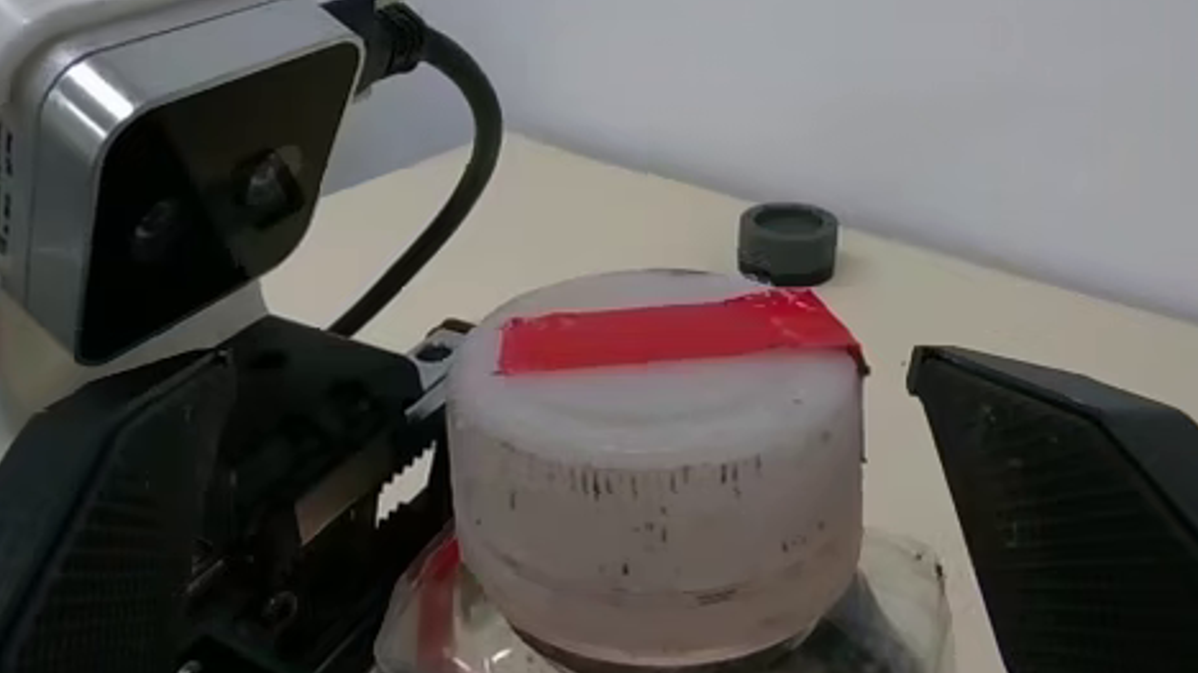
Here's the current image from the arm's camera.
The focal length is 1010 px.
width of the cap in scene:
0.04 m
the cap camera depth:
0.08 m
